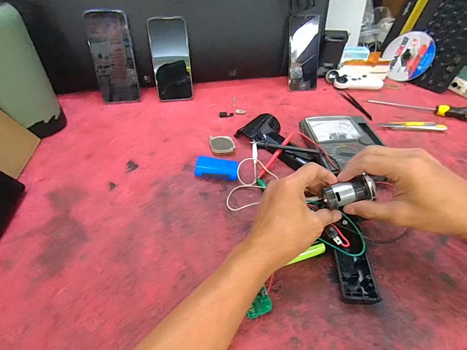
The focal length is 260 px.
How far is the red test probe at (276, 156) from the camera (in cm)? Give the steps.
Opposite edges: (293, 131), (259, 177)
True span across the view ≈ 9.6 cm
Span in pixels = √((293 − 259)² + (177 − 131)²) = 57 px
Depth = focal length × true span ÷ span in pixels = 260 × 9.6 ÷ 57 = 43.8 cm
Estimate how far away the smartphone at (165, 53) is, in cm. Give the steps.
Opposite edges: (166, 16), (174, 100)
True span across the view ≈ 18.0 cm
Span in pixels = √((174 − 166)² + (100 − 16)²) = 84 px
Depth = focal length × true span ÷ span in pixels = 260 × 18.0 ÷ 84 = 55.7 cm
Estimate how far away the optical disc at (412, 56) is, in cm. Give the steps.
Opposite edges: (381, 56), (435, 56)
True span across the view ≈ 13.7 cm
Span in pixels = 435 − 381 = 54 px
Depth = focal length × true span ÷ span in pixels = 260 × 13.7 ÷ 54 = 66.0 cm
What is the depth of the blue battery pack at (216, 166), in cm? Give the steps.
Opposite edges: (194, 166), (237, 171)
True span across the view ≈ 6.8 cm
Span in pixels = √((237 − 194)² + (171 − 166)²) = 43 px
Depth = focal length × true span ÷ span in pixels = 260 × 6.8 ÷ 43 = 41.1 cm
